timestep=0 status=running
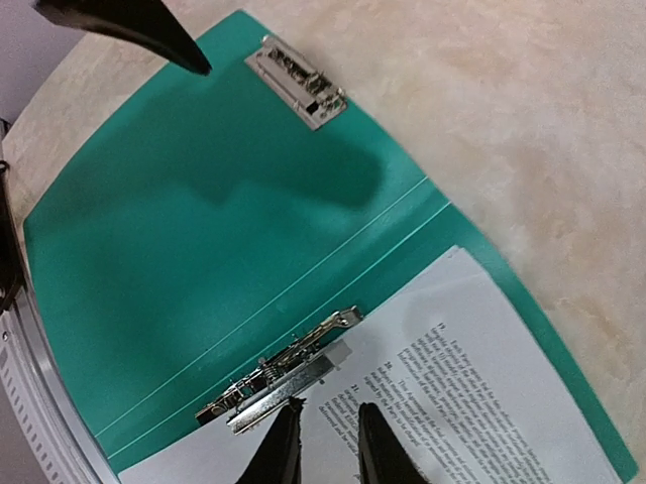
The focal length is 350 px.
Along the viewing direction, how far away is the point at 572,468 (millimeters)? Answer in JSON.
{"result_mm": 136}
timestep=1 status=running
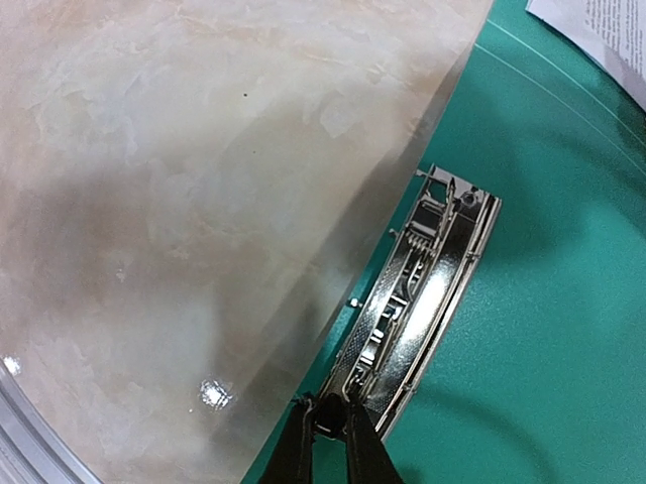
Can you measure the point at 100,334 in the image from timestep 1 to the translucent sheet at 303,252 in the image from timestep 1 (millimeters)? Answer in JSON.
{"result_mm": 94}
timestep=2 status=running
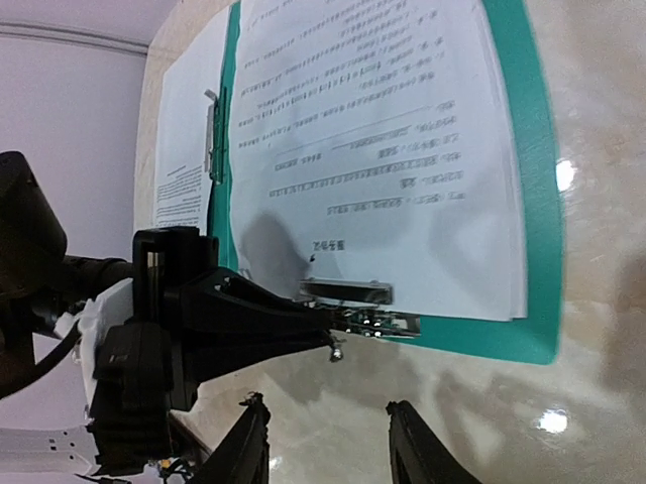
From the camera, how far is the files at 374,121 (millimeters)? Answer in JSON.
{"result_mm": 186}
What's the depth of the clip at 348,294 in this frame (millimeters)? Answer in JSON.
{"result_mm": 196}
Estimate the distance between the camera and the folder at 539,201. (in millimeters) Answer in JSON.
{"result_mm": 122}
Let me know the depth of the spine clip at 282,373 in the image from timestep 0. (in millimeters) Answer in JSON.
{"result_mm": 179}
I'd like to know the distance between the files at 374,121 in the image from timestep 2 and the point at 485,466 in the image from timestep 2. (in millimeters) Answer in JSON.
{"result_mm": 194}
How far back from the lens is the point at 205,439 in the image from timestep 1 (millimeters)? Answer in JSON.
{"result_mm": 118}
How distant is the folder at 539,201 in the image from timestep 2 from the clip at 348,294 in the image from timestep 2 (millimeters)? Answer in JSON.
{"result_mm": 115}
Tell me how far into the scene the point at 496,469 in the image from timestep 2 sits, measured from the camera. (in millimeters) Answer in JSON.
{"result_mm": 128}
